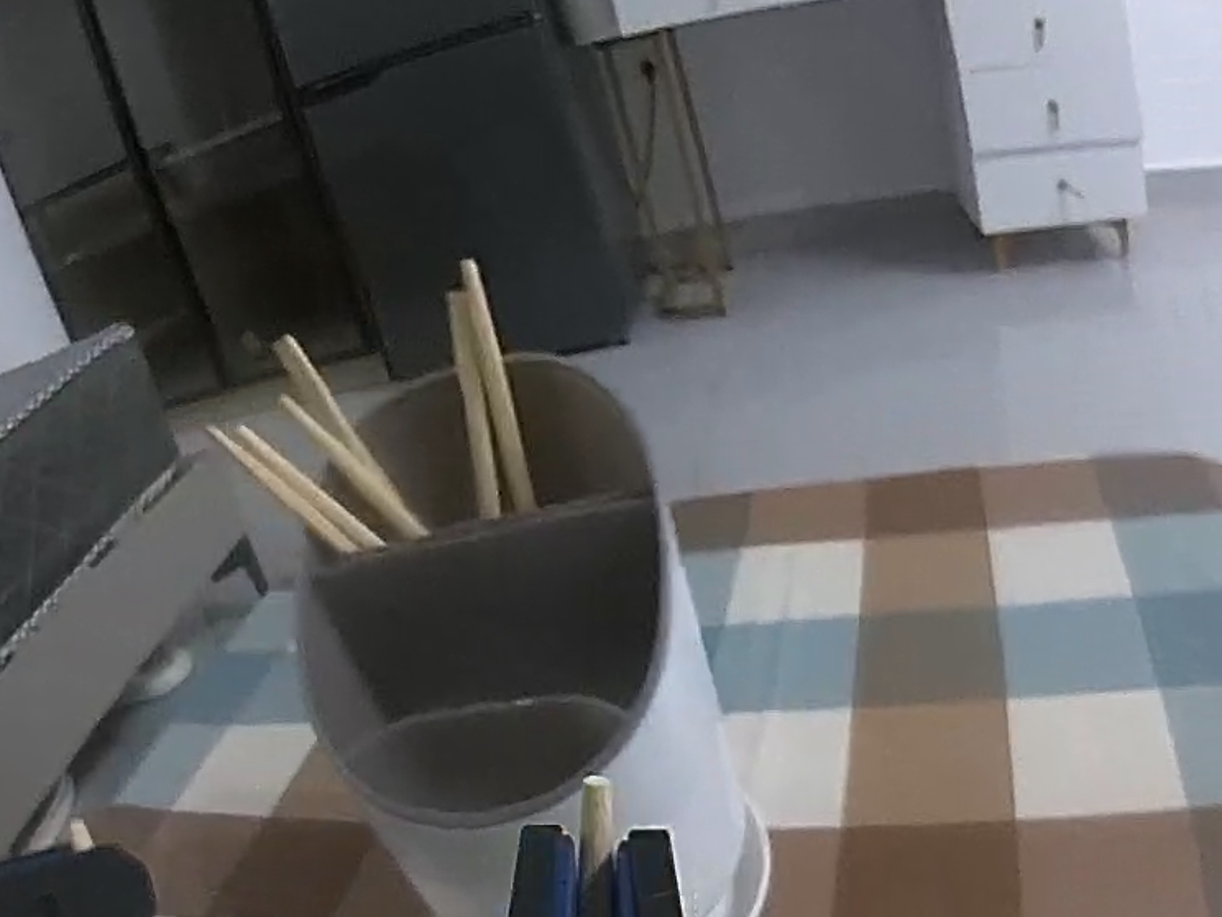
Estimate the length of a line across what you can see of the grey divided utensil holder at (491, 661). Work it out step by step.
Physical size ≈ 10.8 cm
Edge pixels: (318, 738), (697, 622)
Size in pixels = √((697 - 318)² + (738 - 622)²) = 396 px
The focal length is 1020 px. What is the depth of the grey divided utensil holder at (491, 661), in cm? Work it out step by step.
Distance from the camera = focal length · physical size / size in pixels = 1020 · 10.8 / 396 = 27.8 cm
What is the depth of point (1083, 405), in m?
1.269
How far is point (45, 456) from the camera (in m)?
0.972
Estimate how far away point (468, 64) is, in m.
1.584
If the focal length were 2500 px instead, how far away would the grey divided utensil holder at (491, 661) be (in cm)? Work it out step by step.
Distance from the camera = focal length · physical size / size in pixels = 2500 · 10.8 / 396 = 68.2 cm
